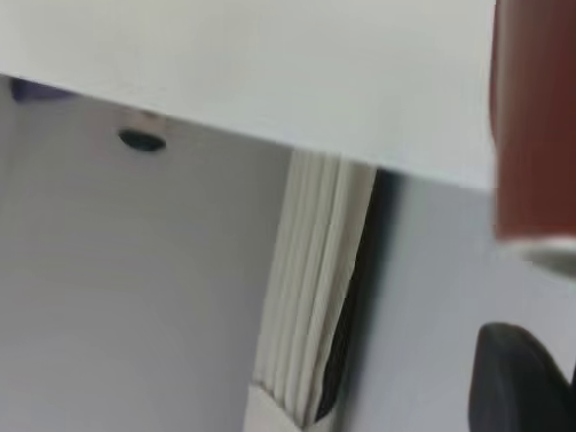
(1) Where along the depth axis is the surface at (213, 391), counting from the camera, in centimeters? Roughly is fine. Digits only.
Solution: 112
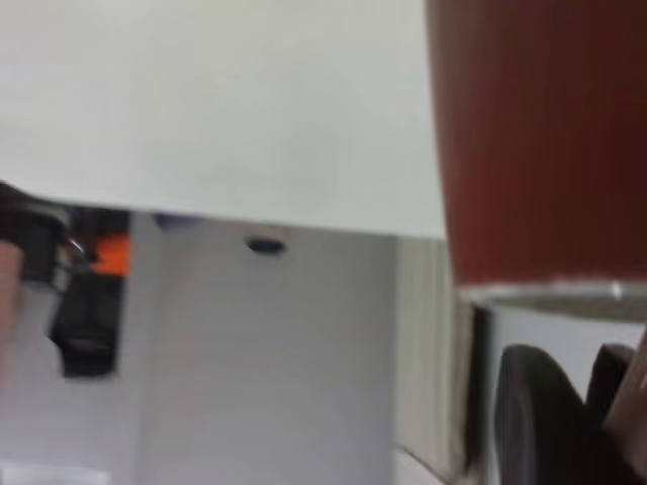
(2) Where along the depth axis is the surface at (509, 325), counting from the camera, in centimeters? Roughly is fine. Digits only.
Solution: 89
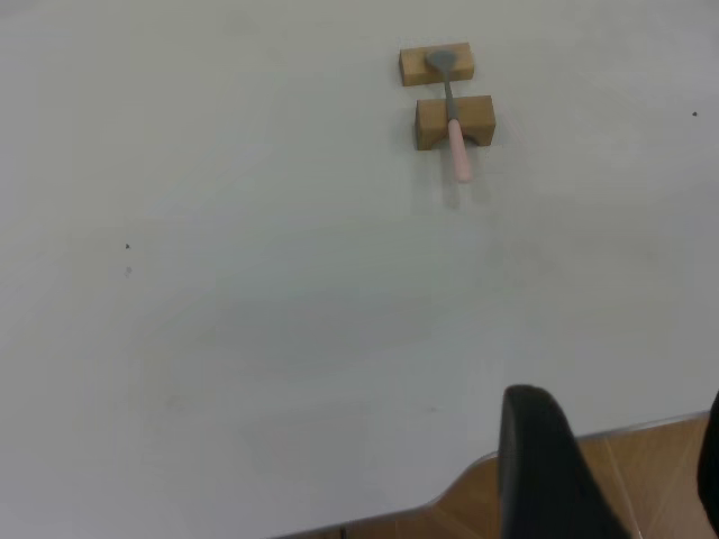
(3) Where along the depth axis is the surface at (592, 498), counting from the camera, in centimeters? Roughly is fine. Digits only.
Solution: 9
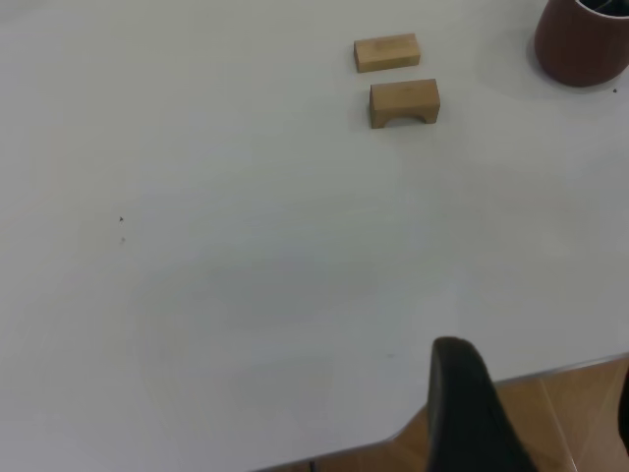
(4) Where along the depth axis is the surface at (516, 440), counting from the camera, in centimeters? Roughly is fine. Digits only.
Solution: 9
